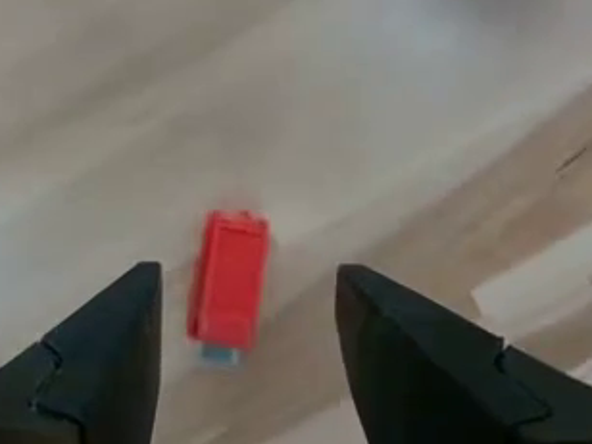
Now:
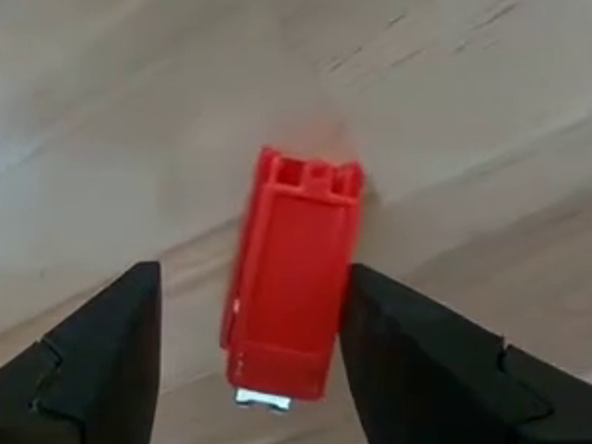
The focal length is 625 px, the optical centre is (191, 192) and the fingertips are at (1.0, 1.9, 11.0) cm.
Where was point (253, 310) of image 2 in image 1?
[215, 296]
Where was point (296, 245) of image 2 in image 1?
[236, 255]
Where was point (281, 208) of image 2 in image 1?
[224, 236]
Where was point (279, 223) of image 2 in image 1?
[223, 245]
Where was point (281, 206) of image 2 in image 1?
[224, 235]
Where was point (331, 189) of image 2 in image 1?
[255, 226]
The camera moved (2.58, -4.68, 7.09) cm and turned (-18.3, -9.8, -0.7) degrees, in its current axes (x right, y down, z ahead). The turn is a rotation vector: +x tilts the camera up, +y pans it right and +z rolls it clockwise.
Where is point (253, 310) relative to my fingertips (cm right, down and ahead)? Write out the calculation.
In image 1: (215, 296)
Lens distortion: small
Without the rotation = (215, 296) rotated by (18.3, 9.8, 0.7) degrees = (325, 95)
Parallax in y = 95 − 310 = -215 px
Pixels from centre = 95 − 192 = -97 px
Depth = (focal length × move down − pixels from centre × move ahead) / parallax = (625 × (-4.68) − (-97) × 7.09) / (-215) = (-2925 − (-687.73)) / (-215) = -2237.27 / (-215) = 10.4 cm
Right of the camera = (x − centre x) × depth / focal length = (253 − 191) × 10.4 / 625 = 1.0 cm
Down from the camera = (y − centre y) × depth / focal length = (310 − 192) × 10.4 / 625 = 2.0 cm
Offset = (right, down, depth) − fingertips = (1.0, 2.0, 10.4) − (1.0, 1.9, 11.0) = (0.0, 0.1, -0.6) cm
Between the fingers? yes
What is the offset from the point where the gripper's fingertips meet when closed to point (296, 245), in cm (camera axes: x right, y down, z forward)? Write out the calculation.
In image 1: (236, 255)
Lens distortion: small
Without the rotation = (236, 255) rotated by (18.3, 9.8, 0.7) degrees = (349, 53)
Parallax in y = 53 − 245 = -192 px
Pixels from centre = 53 − 192 = -139 px
Depth = (focal length × move down − pixels from centre × move ahead) / parallax = (625 × (-4.68) − (-139) × 7.09) / (-192) = (-2925 − (-985.51)) / (-192) = -1939.49 / (-192) = 10.1 cm
Right of the camera = (x − centre x) × depth / focal length = (296 − 191) × 10.1 / 625 = 1.7 cm
Down from the camera = (y − centre y) × depth / focal length = (245 − 192) × 10.1 / 625 = 0.9 cm
Offset = (right, down, depth) − fingertips = (1.7, 0.9, 10.1) − (1.0, 1.9, 11.0) = (0.7, -1.0, -0.9) cm
Between the fingers? maybe
